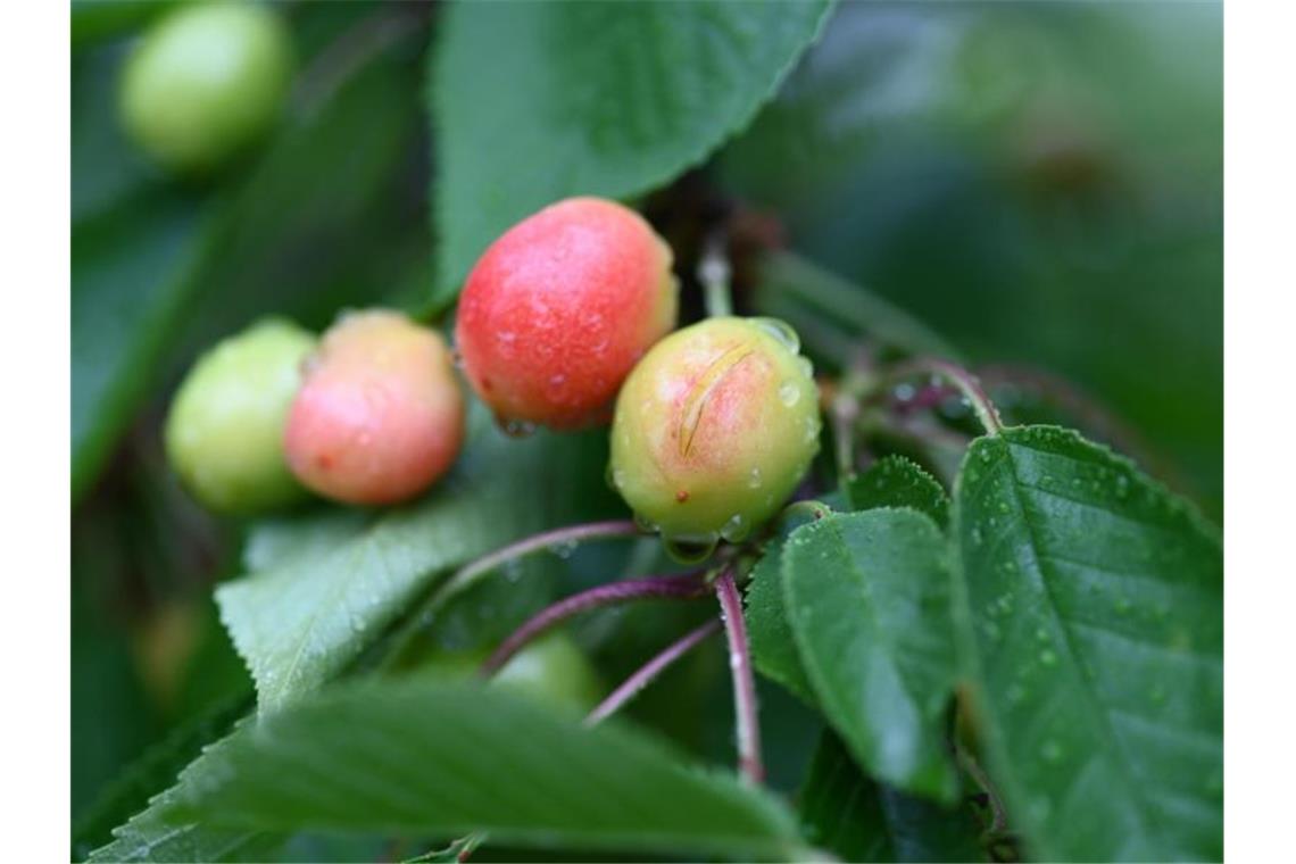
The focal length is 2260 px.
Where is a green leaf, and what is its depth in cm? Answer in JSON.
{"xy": [392, 556], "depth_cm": 19.4}
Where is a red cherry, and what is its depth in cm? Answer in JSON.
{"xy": [564, 313], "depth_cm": 18.2}
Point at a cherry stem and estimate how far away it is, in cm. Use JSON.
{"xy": [499, 561], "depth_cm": 19.1}
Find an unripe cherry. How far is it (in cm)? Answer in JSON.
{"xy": [714, 429], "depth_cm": 17.5}
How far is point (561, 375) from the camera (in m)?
0.183
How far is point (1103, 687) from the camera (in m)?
0.159
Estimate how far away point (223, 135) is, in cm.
24.8
